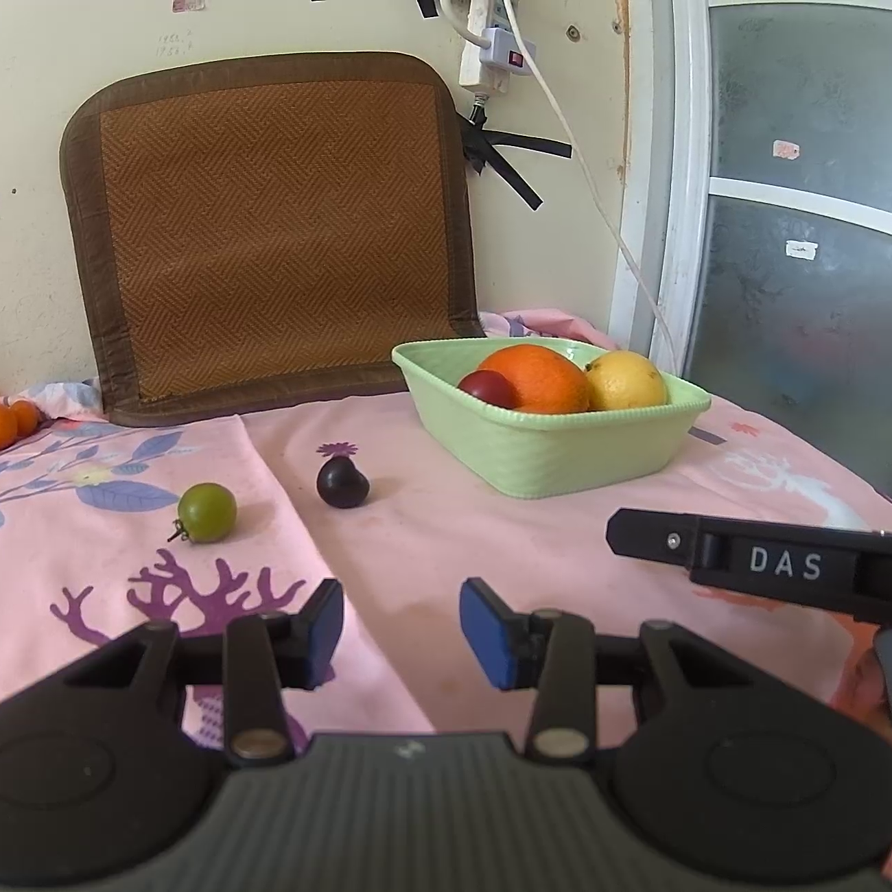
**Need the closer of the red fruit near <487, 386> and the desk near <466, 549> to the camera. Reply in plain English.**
Depth-wise, of the red fruit near <487, 386> and the desk near <466, 549>, the nearer is the desk.

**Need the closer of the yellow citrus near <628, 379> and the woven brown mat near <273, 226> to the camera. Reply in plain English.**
Depth-wise, of the yellow citrus near <628, 379> and the woven brown mat near <273, 226>, the nearer is the yellow citrus.

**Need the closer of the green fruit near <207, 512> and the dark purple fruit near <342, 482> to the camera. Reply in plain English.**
Depth-wise, of the green fruit near <207, 512> and the dark purple fruit near <342, 482>, the nearer is the green fruit.

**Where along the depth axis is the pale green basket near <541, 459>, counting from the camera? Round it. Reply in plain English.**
The depth of the pale green basket near <541, 459> is 25 centimeters.

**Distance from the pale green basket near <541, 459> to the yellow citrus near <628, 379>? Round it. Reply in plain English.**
Measured point to point, the yellow citrus near <628, 379> and the pale green basket near <541, 459> are 10 centimeters apart.

